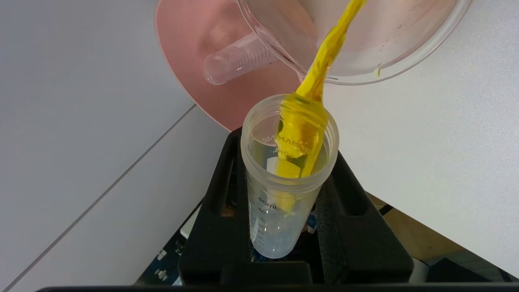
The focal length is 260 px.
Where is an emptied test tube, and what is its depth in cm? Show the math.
Pixel: (245, 55)
Endpoints: (230, 44), (244, 74)
Size in the image = √((244 − 230)² + (74 − 44)²) = 33 px
Real size ≈ 2.9 cm
Distance from the camera = focal length × real size ÷ size in the image = 260 × 2.9 ÷ 33 = 22.8 cm
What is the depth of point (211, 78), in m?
0.26
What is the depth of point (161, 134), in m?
0.40
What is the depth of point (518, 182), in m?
0.21
